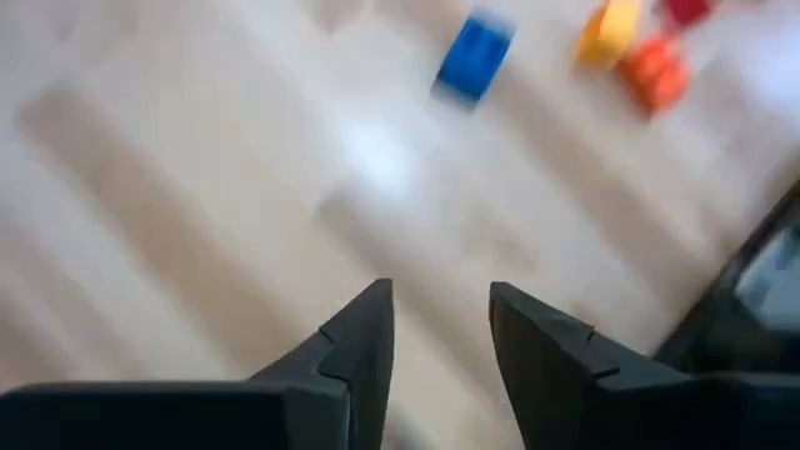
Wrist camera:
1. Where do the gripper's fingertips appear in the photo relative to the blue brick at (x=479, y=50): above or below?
The gripper's fingertips appear below the blue brick at (x=479, y=50) in the photo.
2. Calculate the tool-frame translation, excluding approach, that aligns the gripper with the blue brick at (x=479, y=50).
The gripper should go 3.3 cm right and 7.0 cm up.
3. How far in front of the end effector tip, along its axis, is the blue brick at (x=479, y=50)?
About 17.2 cm along the axis.
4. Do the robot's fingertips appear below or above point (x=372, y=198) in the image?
In the image, the robot's fingertips are below point (x=372, y=198).
